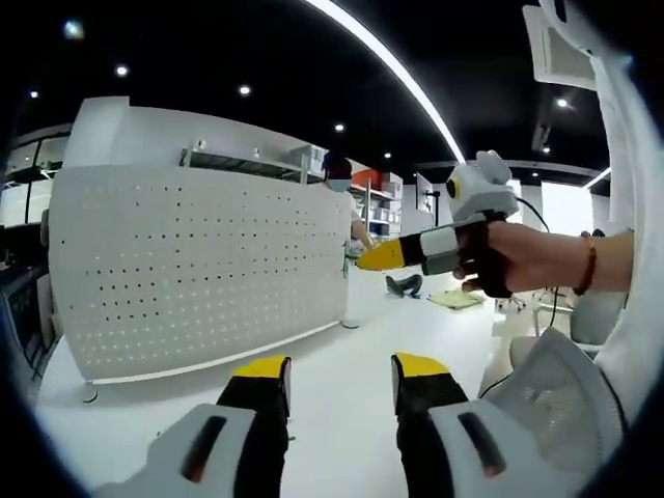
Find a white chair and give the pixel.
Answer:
(565,389)

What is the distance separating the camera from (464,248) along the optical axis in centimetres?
17.5

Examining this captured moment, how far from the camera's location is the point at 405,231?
16.567ft

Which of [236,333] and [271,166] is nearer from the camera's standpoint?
[236,333]

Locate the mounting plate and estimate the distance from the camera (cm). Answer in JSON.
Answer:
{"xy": [197, 270], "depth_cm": 32.6}

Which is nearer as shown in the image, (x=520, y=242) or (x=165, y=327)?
(x=520, y=242)

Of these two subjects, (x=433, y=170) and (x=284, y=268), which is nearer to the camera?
(x=284, y=268)

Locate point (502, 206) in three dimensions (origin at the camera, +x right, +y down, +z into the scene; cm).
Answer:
(16.2, -4.6, 16.7)

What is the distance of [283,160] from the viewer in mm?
3175

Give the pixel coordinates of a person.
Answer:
(339, 182)

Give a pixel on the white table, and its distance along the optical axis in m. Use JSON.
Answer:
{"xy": [332, 342], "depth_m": 0.506}

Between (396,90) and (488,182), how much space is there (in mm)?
3169

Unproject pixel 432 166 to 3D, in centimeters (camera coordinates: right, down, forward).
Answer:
(238.0, -219.5, 483.9)

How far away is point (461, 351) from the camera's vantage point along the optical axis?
0.43m

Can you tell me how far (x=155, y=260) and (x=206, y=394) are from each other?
23.6 cm

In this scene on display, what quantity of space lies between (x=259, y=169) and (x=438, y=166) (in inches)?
168.21

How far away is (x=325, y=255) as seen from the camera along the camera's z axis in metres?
0.56

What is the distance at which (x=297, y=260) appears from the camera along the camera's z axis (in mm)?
493

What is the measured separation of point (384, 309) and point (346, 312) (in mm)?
177

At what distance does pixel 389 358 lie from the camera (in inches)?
17.03

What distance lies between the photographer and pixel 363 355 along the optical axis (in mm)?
450

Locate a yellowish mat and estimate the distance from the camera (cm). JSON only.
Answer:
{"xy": [457, 299], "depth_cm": 81.7}
